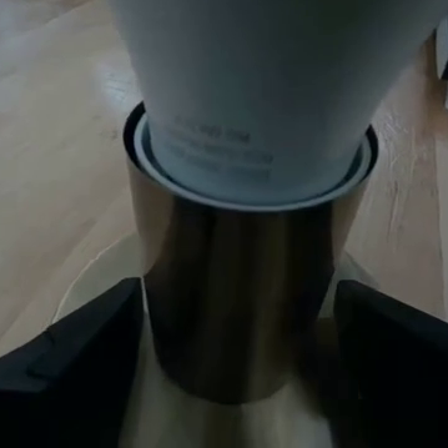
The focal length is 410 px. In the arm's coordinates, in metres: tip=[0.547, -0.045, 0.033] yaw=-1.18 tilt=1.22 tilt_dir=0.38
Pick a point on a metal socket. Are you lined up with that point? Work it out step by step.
Metal socket: at (236, 300)
Going straight down, the gripper lands at: (230, 350)
Gap right in the image ≈ -0.003 m
Gap up in the image ≈ -0.018 m (measured in the arm's xy plane; from this camera angle, the point appears above the landing spot)
Image right, in the arm's axes = (cos(yaw), sin(yaw)) = (cos(-1.18), sin(-1.18)) = (0.381, -0.925)
Image up, in the arm's axes = (-sin(yaw), cos(yaw)) = (0.925, 0.381)
Move = gap right × image right + gap up × image up = -0.003 × (0.381, -0.925) + (-0.018) × (0.925, 0.381) = (-0.018, -0.004) m
New position = tip + move = (0.547, -0.045) + (-0.018, -0.004) = (0.529, -0.049) m
Length of the move = √((-0.018)² + (-0.004)²) = 0.018 m
Lined up (within 0.02 m)? 0.018 < 0.02, so yes
